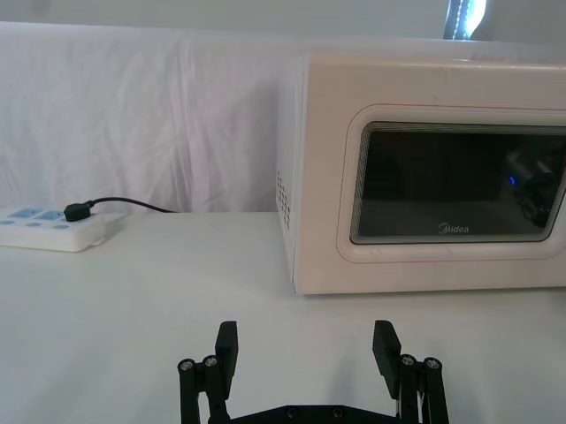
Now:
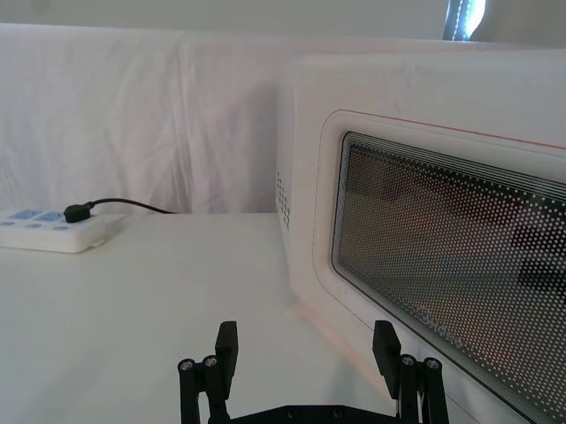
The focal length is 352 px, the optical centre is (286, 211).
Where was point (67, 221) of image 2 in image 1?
[67, 220]
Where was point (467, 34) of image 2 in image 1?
[467, 33]
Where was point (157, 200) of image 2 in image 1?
[157, 198]
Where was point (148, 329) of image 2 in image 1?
[148, 328]
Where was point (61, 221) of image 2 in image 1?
[61, 220]
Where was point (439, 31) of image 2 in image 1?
[439, 30]
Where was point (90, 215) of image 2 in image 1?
[90, 214]
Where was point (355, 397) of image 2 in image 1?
[357, 395]
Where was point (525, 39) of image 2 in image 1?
[525, 38]
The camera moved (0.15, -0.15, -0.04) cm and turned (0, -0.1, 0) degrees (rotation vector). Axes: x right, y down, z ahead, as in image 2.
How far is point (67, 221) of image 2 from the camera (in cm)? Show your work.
Same point in image 1: (67, 220)
Lens distortion: small
Corrected for the turn = (67, 220) rotated by (0, 0.1, 0) degrees = (68, 220)
Shift in x = 68 - 67 = 1 px, too small to triangulate
Depth ≈ 48.7 cm
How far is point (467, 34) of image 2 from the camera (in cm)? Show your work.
Same point in image 1: (467, 33)
Lens distortion: small
Corrected for the turn = (467, 33) rotated by (0, 0.1, 0) degrees = (468, 33)
Shift in x = 468 - 467 = 1 px, too small to triangulate
Depth ≈ 84.4 cm
